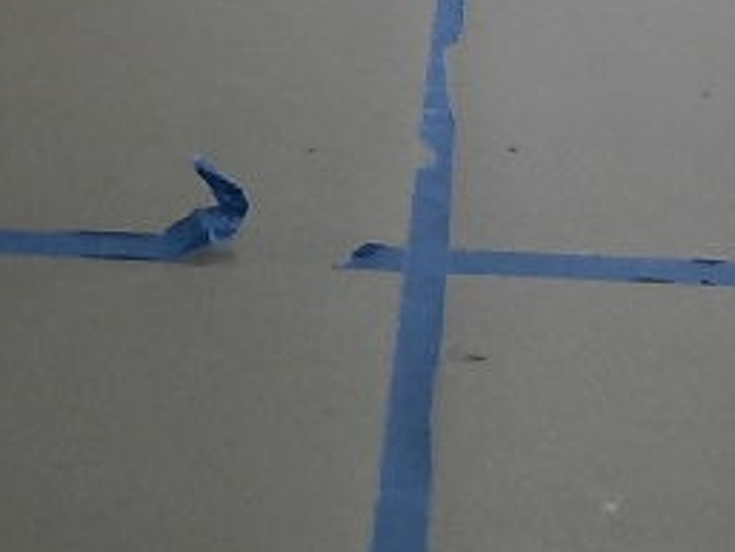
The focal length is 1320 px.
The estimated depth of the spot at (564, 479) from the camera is 25.3 cm.
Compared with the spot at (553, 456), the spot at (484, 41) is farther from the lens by 17.0 cm.
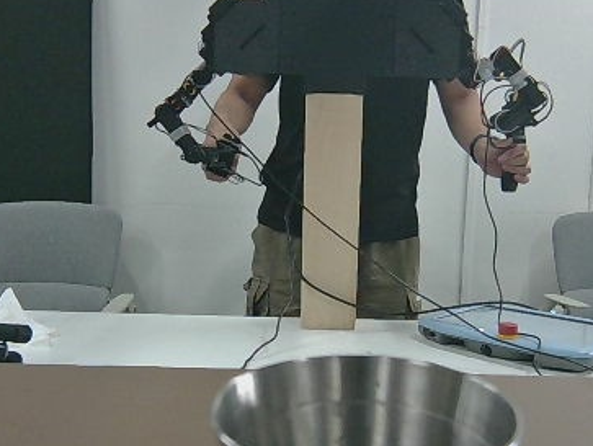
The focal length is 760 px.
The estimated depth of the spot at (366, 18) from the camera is 124.0 cm.
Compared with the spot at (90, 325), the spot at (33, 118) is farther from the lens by 111.9 cm.
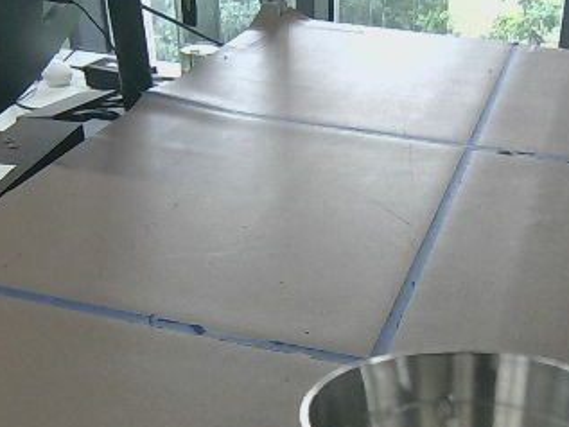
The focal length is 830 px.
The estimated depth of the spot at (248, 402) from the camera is 55.7 cm.
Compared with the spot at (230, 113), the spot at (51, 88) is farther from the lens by 32.7 cm.
